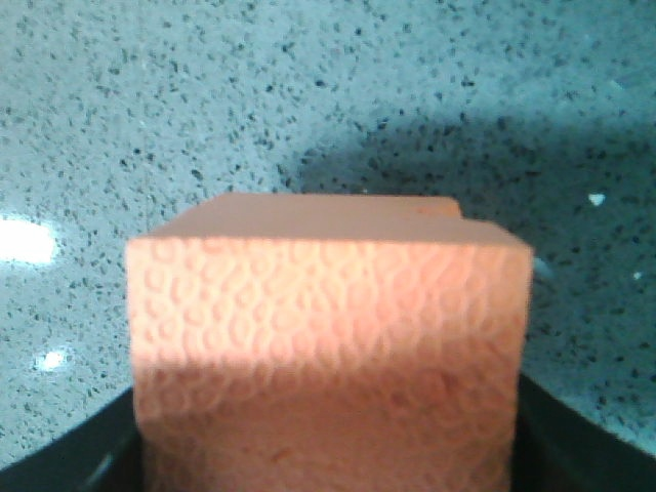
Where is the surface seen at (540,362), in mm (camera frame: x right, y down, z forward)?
(60, 36, 141)

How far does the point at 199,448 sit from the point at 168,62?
0.413ft

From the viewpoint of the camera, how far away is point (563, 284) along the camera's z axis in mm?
137

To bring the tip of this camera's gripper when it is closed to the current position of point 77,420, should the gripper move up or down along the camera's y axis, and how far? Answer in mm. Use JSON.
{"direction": "down", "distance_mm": 39}

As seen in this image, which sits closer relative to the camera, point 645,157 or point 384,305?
point 384,305

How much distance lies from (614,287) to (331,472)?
9.8 cm

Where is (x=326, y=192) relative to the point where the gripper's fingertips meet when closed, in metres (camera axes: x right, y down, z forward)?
(-0.002, -0.045, 0.036)

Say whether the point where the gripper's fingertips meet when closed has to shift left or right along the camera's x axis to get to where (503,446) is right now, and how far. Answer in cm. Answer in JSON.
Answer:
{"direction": "right", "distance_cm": 2.2}

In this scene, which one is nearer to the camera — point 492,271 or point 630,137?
point 492,271

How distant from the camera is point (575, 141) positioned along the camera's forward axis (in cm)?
13.1

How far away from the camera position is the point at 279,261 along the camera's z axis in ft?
0.23

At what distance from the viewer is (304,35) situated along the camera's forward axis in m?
0.15

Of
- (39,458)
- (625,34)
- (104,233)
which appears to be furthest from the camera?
(104,233)

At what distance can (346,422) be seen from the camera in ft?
0.24

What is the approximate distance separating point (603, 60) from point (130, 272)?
121 mm

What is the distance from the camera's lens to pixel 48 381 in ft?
0.64

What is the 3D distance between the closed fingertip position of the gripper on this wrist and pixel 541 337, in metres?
0.06

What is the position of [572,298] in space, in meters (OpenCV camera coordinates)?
(0.066, 0.017, 0.137)

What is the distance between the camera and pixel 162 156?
166 mm

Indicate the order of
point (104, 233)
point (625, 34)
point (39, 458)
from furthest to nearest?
point (104, 233), point (625, 34), point (39, 458)

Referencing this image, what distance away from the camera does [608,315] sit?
13.5 centimetres

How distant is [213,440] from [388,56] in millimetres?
109

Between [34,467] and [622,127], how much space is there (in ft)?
0.46

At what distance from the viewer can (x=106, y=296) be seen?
18.1 cm

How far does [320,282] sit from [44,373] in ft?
0.56

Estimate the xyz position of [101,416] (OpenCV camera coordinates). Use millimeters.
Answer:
(-34, 28, 78)

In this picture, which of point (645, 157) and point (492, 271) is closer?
point (492, 271)
